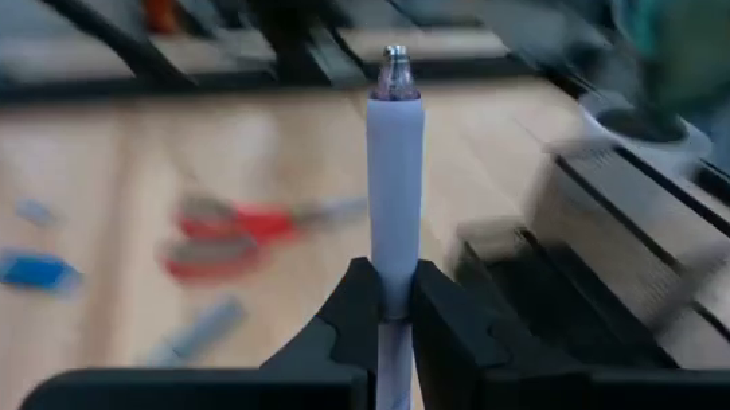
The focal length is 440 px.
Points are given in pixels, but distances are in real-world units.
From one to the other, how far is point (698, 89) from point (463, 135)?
0.22 meters

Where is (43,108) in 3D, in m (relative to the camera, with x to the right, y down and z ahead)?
(-0.349, -0.105, 0.450)

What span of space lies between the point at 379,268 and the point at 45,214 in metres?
0.36

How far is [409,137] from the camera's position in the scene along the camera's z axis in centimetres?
8.0

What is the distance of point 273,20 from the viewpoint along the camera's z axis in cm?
48.9

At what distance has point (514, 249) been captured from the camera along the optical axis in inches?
13.32

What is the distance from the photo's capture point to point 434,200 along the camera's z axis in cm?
39.8

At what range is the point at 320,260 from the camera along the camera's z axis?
1.079ft

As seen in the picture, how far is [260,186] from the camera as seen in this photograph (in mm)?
391

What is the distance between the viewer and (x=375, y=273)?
0.09 meters

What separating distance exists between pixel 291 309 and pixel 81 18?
353 mm

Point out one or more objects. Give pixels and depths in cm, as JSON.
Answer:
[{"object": "pale pen", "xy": [395, 188], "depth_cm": 8.3}]

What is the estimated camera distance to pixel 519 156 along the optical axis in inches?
18.57

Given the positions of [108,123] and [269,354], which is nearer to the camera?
[269,354]

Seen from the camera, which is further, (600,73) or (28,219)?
(600,73)

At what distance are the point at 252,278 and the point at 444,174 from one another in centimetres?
22.0

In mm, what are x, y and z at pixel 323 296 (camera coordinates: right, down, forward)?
(-30, 64, 302)

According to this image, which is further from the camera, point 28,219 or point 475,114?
point 475,114
